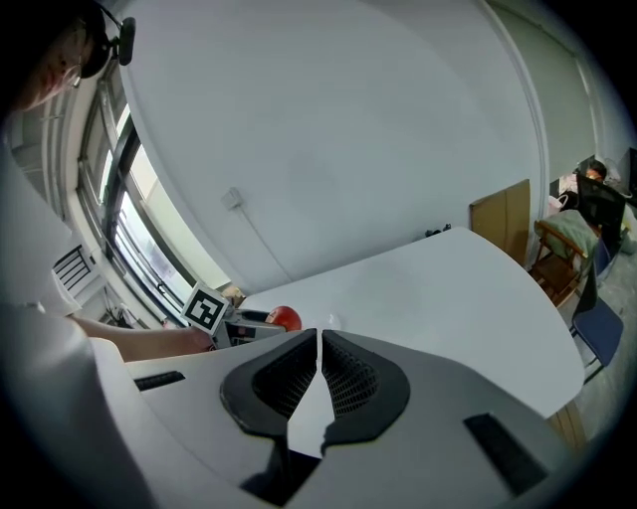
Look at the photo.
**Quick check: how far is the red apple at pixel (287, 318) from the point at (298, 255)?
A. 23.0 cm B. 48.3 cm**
B.

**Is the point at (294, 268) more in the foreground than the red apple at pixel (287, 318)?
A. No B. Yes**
A.

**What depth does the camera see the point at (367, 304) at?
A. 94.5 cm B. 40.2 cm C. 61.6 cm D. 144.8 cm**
B.

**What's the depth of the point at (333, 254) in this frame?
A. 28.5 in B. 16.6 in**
A.

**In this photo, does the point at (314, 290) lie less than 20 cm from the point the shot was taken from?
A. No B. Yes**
A.

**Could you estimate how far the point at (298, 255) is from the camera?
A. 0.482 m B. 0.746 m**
B.

